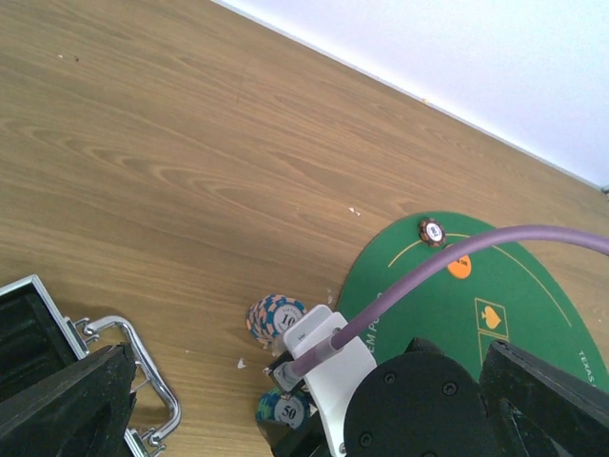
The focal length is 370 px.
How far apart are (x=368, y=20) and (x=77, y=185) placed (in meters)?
0.453

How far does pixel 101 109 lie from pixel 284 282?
0.841 feet

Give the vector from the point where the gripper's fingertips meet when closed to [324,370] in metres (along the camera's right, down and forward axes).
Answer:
(0.011, 0.046, 0.120)

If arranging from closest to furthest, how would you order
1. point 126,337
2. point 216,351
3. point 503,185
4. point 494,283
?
point 126,337, point 216,351, point 494,283, point 503,185

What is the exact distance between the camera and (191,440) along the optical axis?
29.9 centimetres

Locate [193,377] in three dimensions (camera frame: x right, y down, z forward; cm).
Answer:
(-9.4, 12.4, 31.8)

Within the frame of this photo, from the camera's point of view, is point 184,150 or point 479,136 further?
point 479,136

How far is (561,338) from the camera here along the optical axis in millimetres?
547

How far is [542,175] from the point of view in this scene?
2.353 feet

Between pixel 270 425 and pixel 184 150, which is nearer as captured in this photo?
pixel 270 425

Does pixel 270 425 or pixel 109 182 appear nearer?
pixel 270 425

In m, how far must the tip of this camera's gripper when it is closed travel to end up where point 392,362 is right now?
0.080

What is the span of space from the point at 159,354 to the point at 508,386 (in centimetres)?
29.3

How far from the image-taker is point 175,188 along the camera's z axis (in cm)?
37.8

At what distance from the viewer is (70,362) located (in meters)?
0.260

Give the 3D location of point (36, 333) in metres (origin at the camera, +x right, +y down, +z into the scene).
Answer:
(-0.192, 0.073, 0.266)

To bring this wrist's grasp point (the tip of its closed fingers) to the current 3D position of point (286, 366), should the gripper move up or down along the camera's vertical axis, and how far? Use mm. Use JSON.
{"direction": "down", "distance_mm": 42}

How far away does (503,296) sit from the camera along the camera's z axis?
52.6cm

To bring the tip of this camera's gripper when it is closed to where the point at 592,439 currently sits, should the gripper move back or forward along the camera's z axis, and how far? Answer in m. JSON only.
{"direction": "back", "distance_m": 0.036}

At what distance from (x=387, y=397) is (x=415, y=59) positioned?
58.0 centimetres

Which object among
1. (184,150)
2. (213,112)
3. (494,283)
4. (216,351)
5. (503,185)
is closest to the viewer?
(216,351)

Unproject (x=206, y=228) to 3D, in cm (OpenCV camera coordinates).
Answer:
(-9.8, -0.4, 37.6)

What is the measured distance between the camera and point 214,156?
0.412 metres

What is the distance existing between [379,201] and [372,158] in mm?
68

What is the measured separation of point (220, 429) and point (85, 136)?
0.298 m

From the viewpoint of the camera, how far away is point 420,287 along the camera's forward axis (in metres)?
0.465

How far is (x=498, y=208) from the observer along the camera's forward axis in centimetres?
60.8
